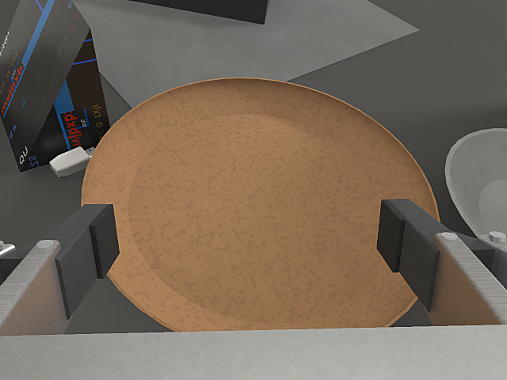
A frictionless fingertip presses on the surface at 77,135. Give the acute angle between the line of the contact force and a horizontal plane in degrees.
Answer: 0°
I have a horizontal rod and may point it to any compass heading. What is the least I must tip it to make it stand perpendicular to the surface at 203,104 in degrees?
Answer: 58°
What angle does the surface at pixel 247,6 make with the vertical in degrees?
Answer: 0°
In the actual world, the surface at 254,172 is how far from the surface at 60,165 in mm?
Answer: 115 mm
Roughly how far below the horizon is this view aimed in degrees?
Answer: 49°
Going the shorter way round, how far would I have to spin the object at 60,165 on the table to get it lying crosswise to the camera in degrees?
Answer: 42°
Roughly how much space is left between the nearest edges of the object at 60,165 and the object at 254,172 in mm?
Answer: 12 mm
